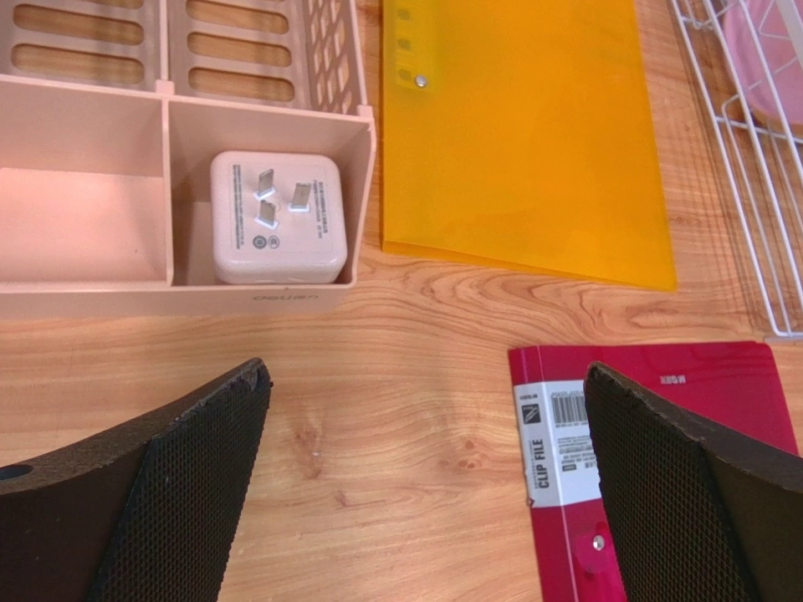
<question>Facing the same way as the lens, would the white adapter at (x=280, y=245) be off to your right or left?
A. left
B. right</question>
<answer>A</answer>
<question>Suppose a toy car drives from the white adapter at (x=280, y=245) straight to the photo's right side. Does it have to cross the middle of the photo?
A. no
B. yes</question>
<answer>B</answer>
